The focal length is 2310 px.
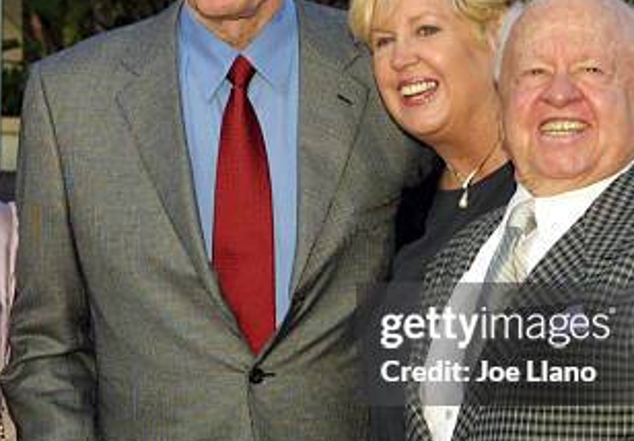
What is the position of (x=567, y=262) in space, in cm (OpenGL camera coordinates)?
(36, -6, -337)

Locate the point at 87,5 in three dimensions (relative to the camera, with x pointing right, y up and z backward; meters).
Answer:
(-2.19, 2.05, -21.92)

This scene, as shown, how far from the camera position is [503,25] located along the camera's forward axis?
11.9 ft

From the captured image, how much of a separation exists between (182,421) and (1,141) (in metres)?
17.4

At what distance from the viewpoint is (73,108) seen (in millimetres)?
4275

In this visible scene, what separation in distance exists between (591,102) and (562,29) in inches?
4.9

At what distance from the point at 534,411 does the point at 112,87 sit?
51.2 inches

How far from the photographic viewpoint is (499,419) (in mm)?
3343

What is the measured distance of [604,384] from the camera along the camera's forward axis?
3.25 metres

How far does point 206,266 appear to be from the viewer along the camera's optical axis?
13.3 ft

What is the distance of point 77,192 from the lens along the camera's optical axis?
4.22 metres

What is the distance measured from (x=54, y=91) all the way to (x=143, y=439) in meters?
0.67

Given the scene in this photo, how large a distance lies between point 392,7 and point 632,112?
82cm

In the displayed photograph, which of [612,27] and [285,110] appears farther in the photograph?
[285,110]

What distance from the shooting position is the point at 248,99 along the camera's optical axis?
13.9ft

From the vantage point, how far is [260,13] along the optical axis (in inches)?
168

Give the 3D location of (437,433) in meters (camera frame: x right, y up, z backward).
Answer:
(0.18, -0.32, -3.51)

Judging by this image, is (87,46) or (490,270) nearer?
(490,270)

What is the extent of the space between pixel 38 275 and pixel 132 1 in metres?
18.2

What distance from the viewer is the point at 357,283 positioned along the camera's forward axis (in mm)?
4146

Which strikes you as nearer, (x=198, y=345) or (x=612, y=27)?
(x=612, y=27)
